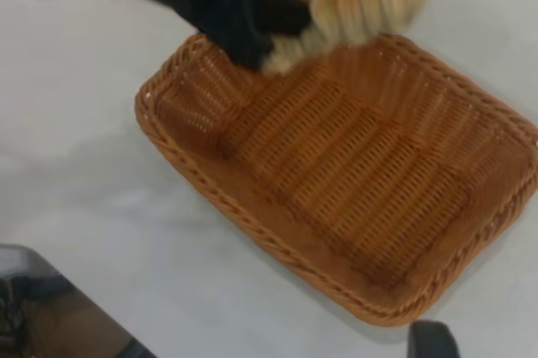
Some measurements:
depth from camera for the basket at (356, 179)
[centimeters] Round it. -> 54 centimeters from the camera.
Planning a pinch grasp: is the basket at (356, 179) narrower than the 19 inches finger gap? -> Yes
